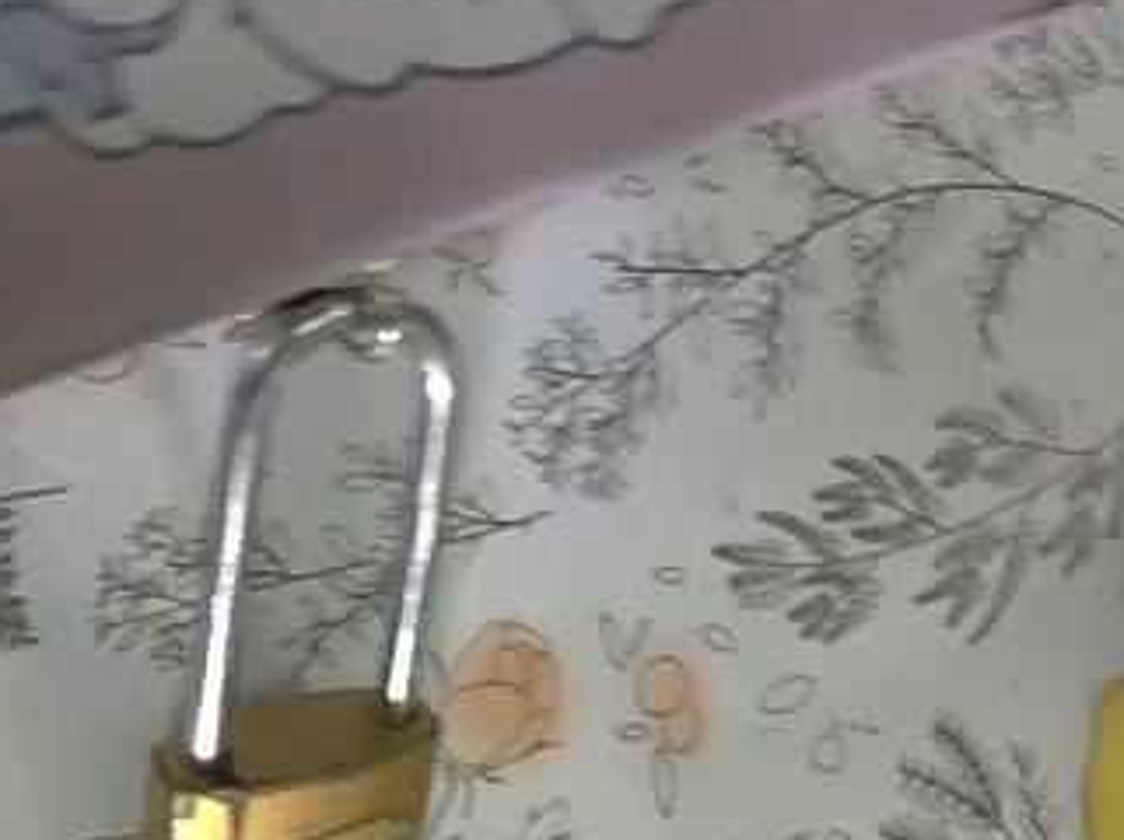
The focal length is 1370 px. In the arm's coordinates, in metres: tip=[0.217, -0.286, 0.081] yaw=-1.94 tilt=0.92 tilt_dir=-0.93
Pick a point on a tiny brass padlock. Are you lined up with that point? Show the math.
Tiny brass padlock: at (288, 838)
Going straight down, the gripper lands at: (242, 736)
Error right in the picture ≈ 0.005 m
Error up in the picture ≈ -0.010 m
Picture right, in the arm's axes = (cos(yaw), sin(yaw)) = (cos(-1.94), sin(-1.94)) = (-0.361, -0.933)
Picture up, in the arm's axes = (-sin(yaw), cos(yaw)) = (0.933, -0.361)
Move = error right · picture right + error up · picture up = 0.005 · (-0.361, -0.933) + (-0.010) · (0.933, -0.361) = (-0.011, -0.001) m
New position = tip + move = (0.217, -0.286) + (-0.011, -0.001) = (0.206, -0.287) m
Length of the move = √((-0.011)² + (-0.001)²) = 0.011 m
Lined up (within 0.02 m)? 0.011 < 0.02, so yes
